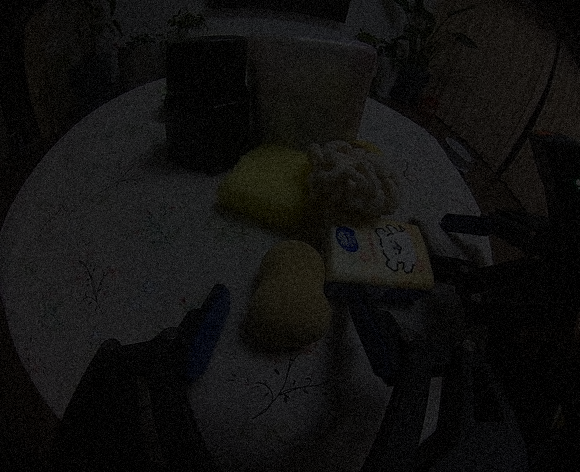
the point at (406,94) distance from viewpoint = 77 inches
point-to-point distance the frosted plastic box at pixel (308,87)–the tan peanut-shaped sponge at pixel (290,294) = 6 inches
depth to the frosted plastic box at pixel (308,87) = 6 inches
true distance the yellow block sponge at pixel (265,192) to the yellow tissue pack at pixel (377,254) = 3 inches
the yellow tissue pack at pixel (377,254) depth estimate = 5 inches
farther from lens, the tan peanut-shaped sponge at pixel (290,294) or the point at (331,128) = the point at (331,128)
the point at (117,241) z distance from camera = 5 inches
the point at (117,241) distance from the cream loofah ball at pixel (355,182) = 6 inches
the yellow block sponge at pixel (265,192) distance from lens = 6 inches
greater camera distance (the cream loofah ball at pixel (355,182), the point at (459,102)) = the point at (459,102)
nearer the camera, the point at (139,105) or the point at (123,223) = the point at (123,223)
